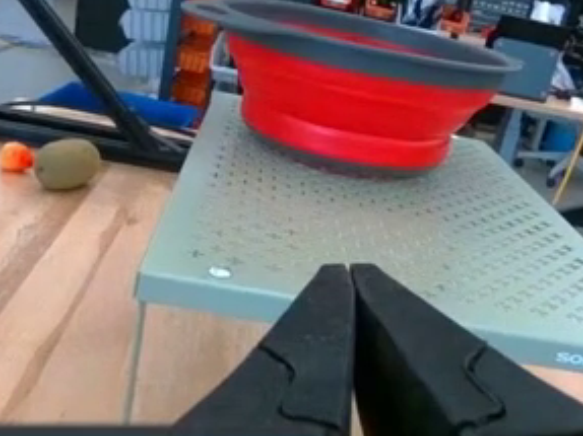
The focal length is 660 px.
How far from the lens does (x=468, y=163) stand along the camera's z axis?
0.471m

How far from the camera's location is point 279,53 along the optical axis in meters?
0.352

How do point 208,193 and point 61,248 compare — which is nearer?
point 208,193

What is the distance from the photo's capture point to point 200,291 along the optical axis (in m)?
0.242

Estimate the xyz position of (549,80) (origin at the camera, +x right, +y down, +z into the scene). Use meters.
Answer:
(0.891, -0.479, 2.246)

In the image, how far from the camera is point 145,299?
242 mm

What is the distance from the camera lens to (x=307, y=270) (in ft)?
0.880

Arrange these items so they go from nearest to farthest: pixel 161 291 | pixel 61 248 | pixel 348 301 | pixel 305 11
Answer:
1. pixel 348 301
2. pixel 161 291
3. pixel 305 11
4. pixel 61 248

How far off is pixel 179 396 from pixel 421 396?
1.222 ft

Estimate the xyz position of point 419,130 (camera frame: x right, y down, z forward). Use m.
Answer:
(0.075, -0.051, 0.381)

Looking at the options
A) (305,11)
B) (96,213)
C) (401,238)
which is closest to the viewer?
(401,238)

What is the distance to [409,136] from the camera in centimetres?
38.3

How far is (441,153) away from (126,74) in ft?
8.451

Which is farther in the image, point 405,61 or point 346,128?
point 346,128

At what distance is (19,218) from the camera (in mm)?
591

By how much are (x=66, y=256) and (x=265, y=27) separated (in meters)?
0.299

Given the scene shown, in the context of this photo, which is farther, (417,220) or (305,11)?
(305,11)

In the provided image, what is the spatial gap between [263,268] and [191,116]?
7.852 ft

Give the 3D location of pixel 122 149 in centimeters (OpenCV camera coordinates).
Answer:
(-19.8, -8.2, 76.4)

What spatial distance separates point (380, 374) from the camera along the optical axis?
8.2 centimetres

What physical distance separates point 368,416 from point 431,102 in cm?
29.7

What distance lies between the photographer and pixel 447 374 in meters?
0.068

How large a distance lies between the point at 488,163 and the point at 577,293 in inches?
7.68
